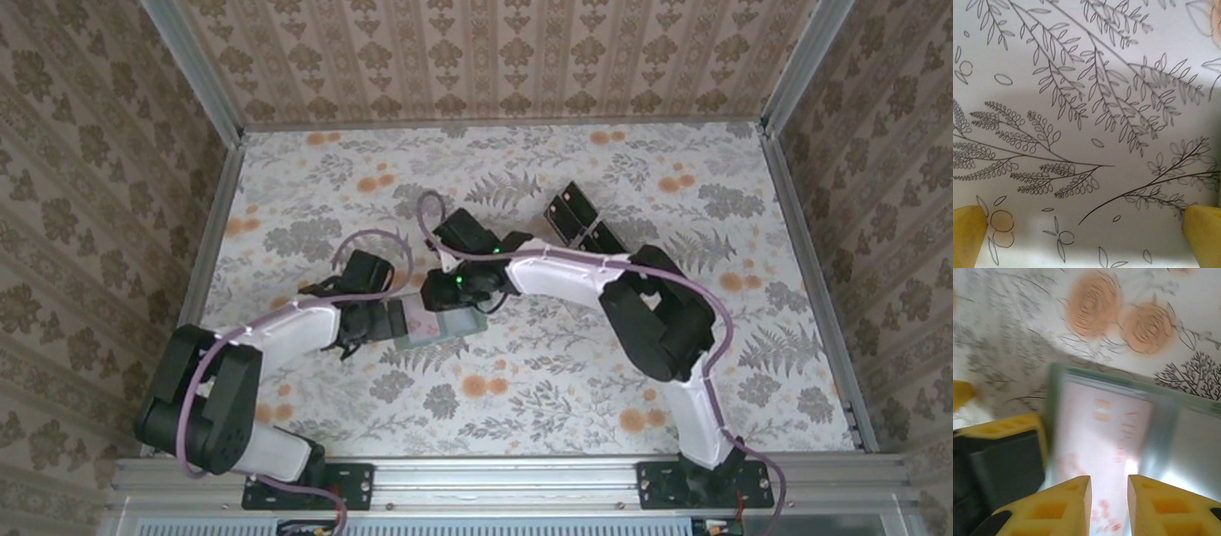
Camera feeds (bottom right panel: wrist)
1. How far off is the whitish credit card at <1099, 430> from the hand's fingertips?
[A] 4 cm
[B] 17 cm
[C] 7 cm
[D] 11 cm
A
